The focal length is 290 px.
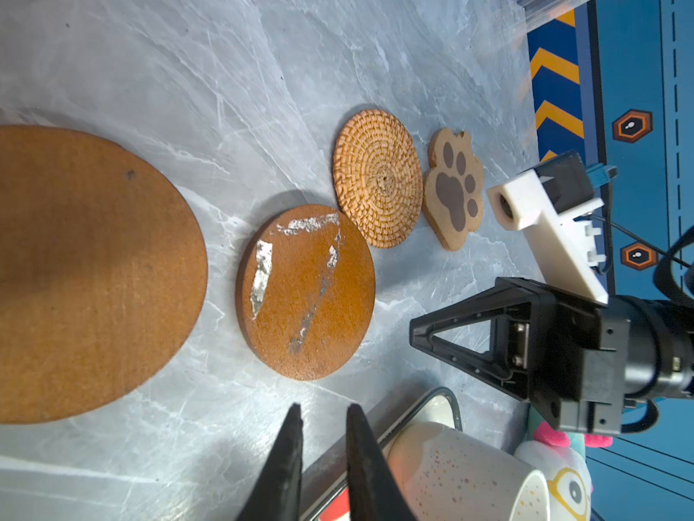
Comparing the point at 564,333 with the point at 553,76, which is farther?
the point at 553,76

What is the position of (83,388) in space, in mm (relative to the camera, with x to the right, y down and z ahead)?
(-111, 50, 115)

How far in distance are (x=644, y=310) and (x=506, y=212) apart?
9.5 cm

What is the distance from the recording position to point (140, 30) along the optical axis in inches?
5.33

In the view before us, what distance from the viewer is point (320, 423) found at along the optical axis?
21.4 cm

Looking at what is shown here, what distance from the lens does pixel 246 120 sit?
0.561 feet

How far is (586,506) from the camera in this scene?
0.39m

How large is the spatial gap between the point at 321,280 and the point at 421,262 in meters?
0.13

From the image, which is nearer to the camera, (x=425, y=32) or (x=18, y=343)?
(x=18, y=343)

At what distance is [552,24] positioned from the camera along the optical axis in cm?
51.4

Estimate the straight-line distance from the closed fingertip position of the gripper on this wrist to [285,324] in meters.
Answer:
0.09

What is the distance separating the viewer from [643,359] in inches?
7.14

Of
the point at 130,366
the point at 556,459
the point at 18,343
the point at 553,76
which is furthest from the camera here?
the point at 553,76

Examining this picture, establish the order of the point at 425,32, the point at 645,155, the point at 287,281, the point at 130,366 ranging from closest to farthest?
1. the point at 130,366
2. the point at 287,281
3. the point at 425,32
4. the point at 645,155

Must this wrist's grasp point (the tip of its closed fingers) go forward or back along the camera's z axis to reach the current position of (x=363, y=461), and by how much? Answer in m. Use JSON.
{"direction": "back", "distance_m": 0.024}

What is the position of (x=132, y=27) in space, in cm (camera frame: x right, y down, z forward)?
(-10.5, -10.7, 13.3)

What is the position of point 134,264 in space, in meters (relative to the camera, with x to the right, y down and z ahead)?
(-0.097, 0.002, 0.126)

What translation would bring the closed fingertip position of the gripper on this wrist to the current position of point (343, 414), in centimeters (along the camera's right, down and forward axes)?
(0.4, 6.2, 13.4)

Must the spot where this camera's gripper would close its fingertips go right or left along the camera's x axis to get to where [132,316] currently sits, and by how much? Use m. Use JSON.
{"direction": "left", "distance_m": 0.090}

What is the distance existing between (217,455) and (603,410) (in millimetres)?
210

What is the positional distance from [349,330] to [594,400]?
0.14 meters

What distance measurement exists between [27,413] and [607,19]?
75.1cm

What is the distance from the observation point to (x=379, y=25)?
0.25 metres

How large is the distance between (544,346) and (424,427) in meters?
0.12

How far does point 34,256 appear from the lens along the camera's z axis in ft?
0.34

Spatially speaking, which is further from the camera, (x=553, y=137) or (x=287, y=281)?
(x=553, y=137)

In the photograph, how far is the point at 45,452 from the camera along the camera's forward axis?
0.12 m
